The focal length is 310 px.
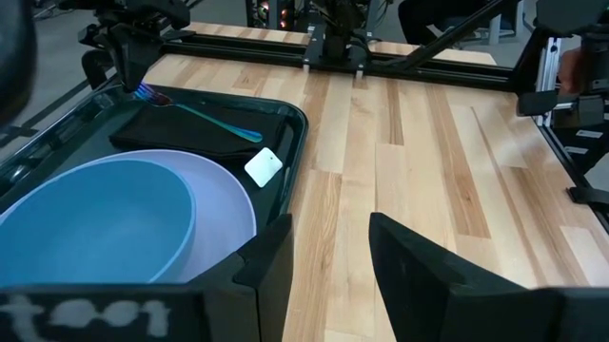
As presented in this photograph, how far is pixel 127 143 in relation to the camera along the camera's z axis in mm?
428

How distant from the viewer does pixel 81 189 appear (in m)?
0.29

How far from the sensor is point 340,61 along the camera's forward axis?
61.2 centimetres

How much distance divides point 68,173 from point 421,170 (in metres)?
0.40

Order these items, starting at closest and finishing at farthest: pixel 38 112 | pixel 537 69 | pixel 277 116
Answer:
pixel 277 116, pixel 537 69, pixel 38 112

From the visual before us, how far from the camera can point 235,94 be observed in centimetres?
50.9

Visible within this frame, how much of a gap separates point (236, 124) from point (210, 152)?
2.81 inches

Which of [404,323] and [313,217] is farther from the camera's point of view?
[313,217]

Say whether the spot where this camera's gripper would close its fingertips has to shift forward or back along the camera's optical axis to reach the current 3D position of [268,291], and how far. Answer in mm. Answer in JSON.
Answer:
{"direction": "back", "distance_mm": 45}

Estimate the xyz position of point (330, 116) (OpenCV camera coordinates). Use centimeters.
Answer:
(4.0, -9.6, 51.4)

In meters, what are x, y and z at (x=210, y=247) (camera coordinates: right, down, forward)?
(-0.098, 0.076, 0.316)

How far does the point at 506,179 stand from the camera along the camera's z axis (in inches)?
16.70

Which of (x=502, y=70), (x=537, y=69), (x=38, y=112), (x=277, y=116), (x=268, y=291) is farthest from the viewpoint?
(x=38, y=112)

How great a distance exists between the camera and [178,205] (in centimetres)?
28.9

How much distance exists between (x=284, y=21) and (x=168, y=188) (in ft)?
7.87

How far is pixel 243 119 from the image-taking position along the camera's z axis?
47.8cm

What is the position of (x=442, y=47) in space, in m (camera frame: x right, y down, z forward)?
(0.252, -0.236, 0.569)

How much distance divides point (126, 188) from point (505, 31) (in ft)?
7.85

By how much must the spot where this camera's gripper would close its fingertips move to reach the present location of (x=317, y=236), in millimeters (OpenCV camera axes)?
(2, 50, 233)

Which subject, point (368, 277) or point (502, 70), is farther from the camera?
point (502, 70)

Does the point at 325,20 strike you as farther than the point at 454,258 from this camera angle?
Yes

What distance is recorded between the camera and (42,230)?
264 mm

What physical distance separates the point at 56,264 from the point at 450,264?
32.9 centimetres

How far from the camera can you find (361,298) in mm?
294

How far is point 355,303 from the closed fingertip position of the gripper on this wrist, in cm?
21.2

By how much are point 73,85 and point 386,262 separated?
2685mm

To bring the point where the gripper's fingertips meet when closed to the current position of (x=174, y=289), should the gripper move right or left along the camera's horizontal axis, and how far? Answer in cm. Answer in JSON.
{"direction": "left", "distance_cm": 2.5}
